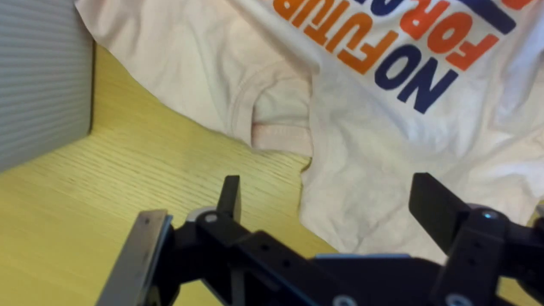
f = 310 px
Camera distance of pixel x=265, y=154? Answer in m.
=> It's about 0.311 meters away.
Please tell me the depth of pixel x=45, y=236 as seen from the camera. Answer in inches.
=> Looks like 13.8 inches.
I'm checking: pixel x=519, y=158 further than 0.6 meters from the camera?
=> No.
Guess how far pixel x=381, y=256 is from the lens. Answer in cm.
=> About 9.7 centimeters from the camera.
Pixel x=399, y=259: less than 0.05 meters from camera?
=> No.
